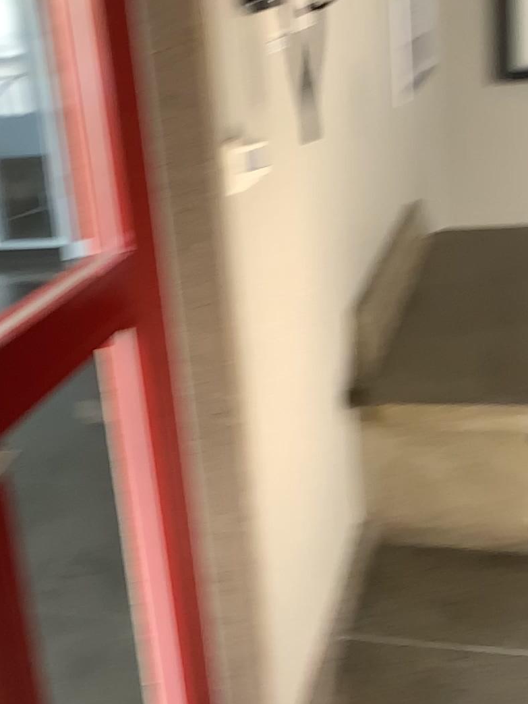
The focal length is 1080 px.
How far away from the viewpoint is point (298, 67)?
7.64 feet

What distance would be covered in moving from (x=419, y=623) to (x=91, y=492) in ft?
3.83

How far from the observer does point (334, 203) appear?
8.62ft

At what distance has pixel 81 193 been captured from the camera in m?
1.37

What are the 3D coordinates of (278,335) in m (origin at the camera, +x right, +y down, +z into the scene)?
(0.03, -0.03, 2.14)

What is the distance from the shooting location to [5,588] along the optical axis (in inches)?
42.9

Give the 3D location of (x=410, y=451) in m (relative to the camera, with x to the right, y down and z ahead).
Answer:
(0.36, 0.25, 2.72)

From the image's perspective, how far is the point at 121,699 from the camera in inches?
89.2

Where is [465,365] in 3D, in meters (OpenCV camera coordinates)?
(0.50, 0.03, 2.73)

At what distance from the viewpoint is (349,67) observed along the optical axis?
289cm

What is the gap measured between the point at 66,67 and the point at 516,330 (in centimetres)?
190

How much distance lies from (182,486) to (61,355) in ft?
1.44

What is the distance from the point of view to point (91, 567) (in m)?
2.79

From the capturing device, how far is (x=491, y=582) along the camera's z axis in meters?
2.63

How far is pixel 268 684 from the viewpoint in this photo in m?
1.86
